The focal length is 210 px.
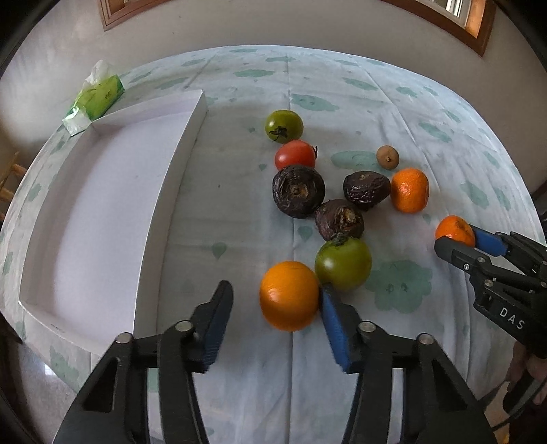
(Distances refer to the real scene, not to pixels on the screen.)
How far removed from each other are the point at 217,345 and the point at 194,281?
0.07 m

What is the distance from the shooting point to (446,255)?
12.5 centimetres

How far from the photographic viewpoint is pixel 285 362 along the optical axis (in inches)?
4.52

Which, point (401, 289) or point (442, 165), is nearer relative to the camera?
point (401, 289)

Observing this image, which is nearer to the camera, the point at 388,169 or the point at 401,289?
the point at 401,289

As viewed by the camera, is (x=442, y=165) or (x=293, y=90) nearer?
(x=442, y=165)

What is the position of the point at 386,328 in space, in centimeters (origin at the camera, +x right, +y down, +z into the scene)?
(7.9, 6.9, 12.3)

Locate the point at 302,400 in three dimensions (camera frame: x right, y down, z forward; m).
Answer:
(0.018, 0.109, 0.103)

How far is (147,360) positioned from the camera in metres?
0.06

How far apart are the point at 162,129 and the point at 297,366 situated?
0.925 feet

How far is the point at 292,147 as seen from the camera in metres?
0.16

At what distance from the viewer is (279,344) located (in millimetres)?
120

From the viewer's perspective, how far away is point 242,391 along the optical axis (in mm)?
105

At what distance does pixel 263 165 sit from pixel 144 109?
0.674 ft

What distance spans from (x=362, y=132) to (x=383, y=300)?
0.19 m

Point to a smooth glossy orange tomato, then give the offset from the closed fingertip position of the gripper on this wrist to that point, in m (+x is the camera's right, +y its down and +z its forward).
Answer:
(289, 295), offset (0.008, -0.001, -0.024)

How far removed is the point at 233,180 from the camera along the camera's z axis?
17.7cm

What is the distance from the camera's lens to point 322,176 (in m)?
0.18
